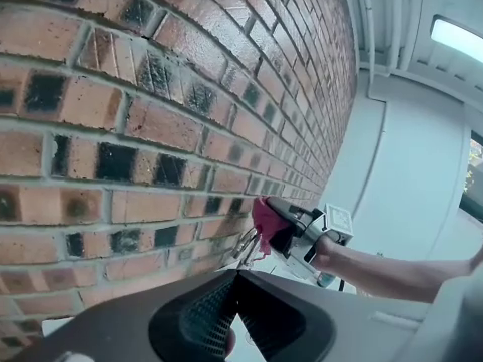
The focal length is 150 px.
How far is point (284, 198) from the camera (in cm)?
61.9
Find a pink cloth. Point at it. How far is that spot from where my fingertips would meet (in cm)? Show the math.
Where the fingertips would meet: pixel (245, 270), depth ~ 11.0 cm
Pink cloth: pixel (268, 221), depth ~ 31.1 cm
Ahead = object depth - fingertip depth = 31.1 - 11.0 = 20.1 cm
Right of the fingertips ~ 6.2 cm
Down from the fingertips ~ -1.1 cm
Distance = sqrt(ahead**2 + right**2 + down**2) = sqrt(20.1**2 + 6.2**2 + (-1.1)**2) = 21.1 cm
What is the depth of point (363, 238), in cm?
125.3
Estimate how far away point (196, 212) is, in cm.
28.7
